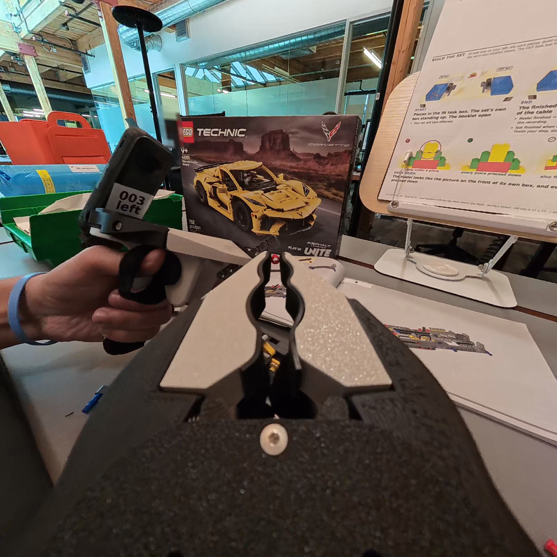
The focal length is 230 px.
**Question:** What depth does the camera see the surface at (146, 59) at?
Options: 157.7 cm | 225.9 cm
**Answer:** 225.9 cm

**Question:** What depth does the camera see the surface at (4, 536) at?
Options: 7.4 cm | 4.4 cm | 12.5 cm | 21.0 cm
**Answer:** 12.5 cm

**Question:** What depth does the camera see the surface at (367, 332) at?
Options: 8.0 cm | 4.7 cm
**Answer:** 8.0 cm

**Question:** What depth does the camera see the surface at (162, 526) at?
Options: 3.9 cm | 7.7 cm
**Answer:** 3.9 cm

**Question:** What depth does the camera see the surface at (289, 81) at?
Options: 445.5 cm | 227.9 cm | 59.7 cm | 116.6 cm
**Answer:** 445.5 cm

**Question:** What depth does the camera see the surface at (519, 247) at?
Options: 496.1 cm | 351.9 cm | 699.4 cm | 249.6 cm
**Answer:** 249.6 cm

